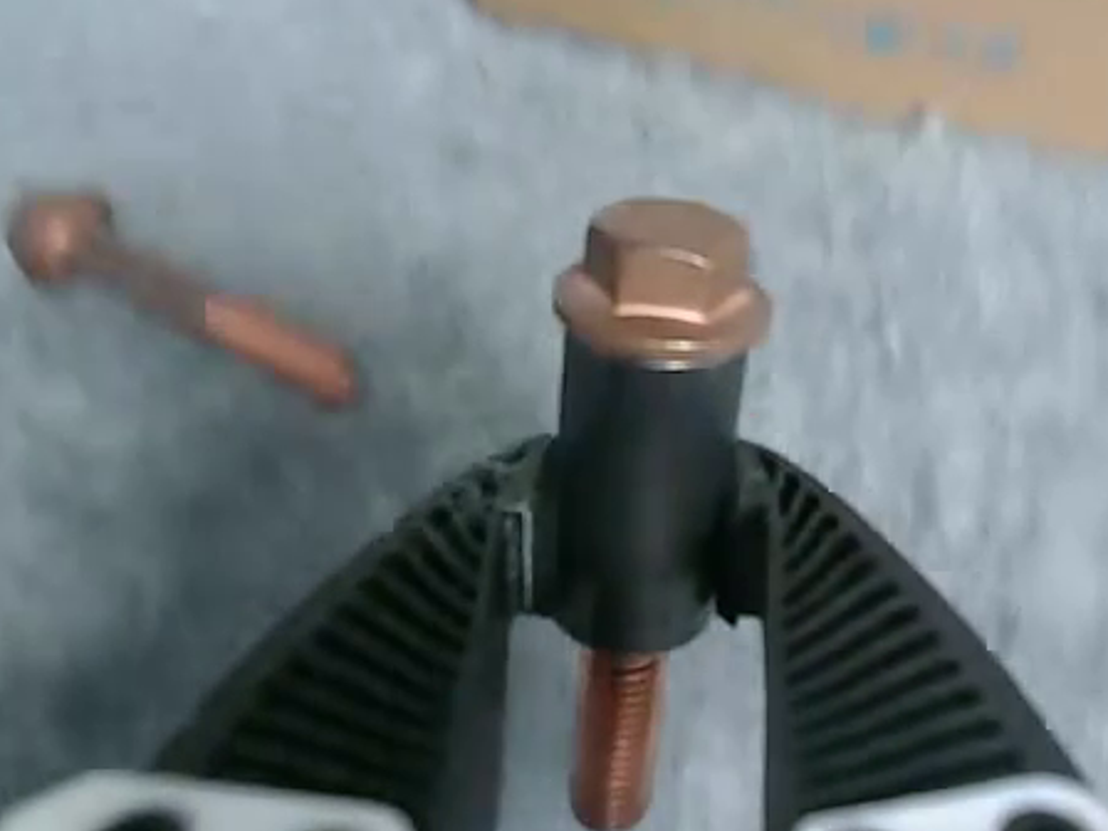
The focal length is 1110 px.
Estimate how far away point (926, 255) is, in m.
0.229
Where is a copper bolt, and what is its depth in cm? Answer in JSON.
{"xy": [63, 241], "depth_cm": 21.8}
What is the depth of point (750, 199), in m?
0.237
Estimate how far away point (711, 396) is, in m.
0.108
